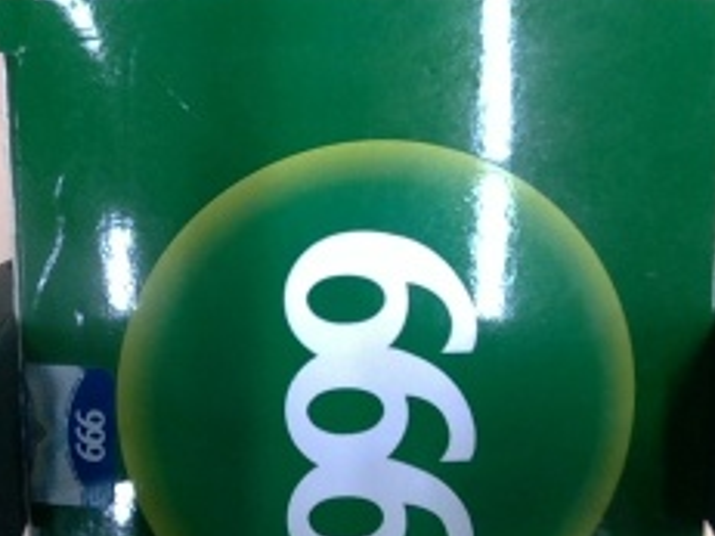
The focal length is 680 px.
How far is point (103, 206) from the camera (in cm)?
6.3
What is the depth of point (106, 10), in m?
0.061
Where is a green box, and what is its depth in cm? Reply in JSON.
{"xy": [369, 187], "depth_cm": 6.1}
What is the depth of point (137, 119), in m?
0.062
